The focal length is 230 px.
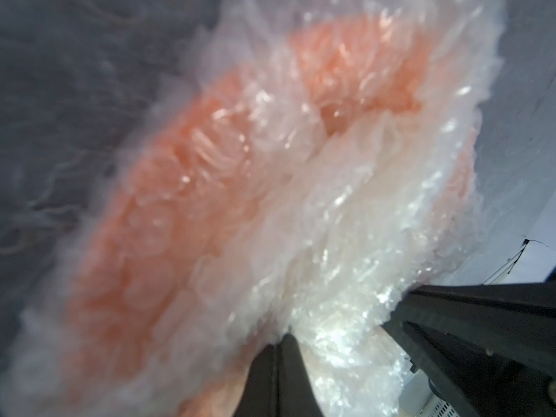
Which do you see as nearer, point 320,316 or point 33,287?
point 33,287

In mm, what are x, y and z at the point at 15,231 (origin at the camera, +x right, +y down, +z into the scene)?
(-49, 4, 41)

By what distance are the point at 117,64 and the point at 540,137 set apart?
302mm

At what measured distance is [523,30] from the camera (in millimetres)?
111

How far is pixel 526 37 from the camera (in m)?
0.12

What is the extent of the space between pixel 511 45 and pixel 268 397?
0.17 meters

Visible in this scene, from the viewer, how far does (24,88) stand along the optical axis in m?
0.04

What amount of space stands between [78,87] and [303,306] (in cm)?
8.4

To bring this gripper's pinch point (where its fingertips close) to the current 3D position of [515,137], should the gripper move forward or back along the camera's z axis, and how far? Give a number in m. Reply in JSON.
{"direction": "forward", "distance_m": 0.076}

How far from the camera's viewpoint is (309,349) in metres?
0.10

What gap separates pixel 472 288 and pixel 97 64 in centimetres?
13.4

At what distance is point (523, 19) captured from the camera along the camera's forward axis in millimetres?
105

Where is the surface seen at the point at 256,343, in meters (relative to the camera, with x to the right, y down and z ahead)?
(-0.007, 0.041, 0.077)

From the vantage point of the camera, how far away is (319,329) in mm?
94

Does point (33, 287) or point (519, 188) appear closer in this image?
point (33, 287)

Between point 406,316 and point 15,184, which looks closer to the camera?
point 15,184

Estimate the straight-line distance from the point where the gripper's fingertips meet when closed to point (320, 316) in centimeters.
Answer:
2.3

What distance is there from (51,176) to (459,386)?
14.8cm

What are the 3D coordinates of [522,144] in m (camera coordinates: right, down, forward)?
(0.188, -0.046, 0.187)

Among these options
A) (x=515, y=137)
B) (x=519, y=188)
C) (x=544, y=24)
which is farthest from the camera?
(x=519, y=188)

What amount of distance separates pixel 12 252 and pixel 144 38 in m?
0.04

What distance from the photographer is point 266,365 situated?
71 mm

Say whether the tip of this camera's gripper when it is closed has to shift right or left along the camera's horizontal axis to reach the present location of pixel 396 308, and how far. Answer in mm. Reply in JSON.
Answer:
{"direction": "right", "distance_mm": 57}

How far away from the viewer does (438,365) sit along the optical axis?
101mm

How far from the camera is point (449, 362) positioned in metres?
0.10

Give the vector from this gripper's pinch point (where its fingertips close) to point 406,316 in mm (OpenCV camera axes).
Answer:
(60, -5, 9)

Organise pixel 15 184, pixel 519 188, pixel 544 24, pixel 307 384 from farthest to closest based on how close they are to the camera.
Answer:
pixel 519 188 > pixel 544 24 > pixel 307 384 > pixel 15 184
